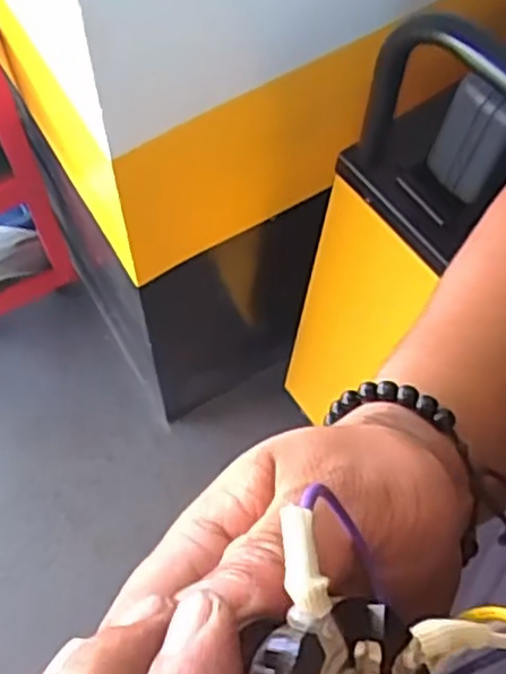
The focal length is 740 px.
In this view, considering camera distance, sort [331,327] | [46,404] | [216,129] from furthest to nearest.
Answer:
[46,404] → [331,327] → [216,129]

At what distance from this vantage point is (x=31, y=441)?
4.456 ft

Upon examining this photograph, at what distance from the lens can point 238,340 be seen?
126.4 cm

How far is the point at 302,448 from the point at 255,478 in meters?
0.02

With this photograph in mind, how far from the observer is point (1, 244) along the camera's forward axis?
129.8cm

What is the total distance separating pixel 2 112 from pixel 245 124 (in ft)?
1.42

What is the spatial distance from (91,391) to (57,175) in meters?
0.51

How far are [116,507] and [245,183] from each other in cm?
73.4

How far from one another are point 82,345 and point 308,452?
4.099 feet

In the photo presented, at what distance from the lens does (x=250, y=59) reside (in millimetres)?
608

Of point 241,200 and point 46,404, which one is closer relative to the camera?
point 241,200

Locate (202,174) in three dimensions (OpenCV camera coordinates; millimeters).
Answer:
(-51, -156, 708)

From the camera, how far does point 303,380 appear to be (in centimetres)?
130.3

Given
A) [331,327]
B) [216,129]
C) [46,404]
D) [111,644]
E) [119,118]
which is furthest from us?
[46,404]

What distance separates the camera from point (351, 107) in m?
0.77

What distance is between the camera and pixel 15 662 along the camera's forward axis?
1.25 metres

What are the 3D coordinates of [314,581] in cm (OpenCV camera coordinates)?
(1.0, 4.4, 13.9)

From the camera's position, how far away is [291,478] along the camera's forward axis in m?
0.20

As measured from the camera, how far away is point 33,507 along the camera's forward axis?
1.31 m

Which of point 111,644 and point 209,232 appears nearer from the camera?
point 111,644

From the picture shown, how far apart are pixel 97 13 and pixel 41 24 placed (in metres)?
0.19

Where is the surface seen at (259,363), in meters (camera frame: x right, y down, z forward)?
(0.006, 0.048, 1.370)
